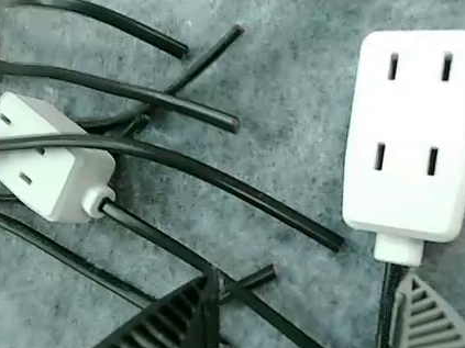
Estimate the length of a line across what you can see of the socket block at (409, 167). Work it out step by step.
Actual size ≈ 5.7 cm
Edge pixels: (396, 264), (429, 30)
Size in pixels = √((429 - 396)² + (264 - 30)²) = 236 px
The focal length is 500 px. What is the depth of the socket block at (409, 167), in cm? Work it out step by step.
Depth = focal length · actual size / size in pixels = 500 · 5.7 / 236 = 12.1 cm
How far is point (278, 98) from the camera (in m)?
0.155
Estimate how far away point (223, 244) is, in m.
0.161
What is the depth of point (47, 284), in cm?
19.8
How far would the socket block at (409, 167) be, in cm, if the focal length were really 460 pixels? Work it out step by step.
Depth = focal length · actual size / size in pixels = 460 · 5.7 / 236 = 11.1 cm
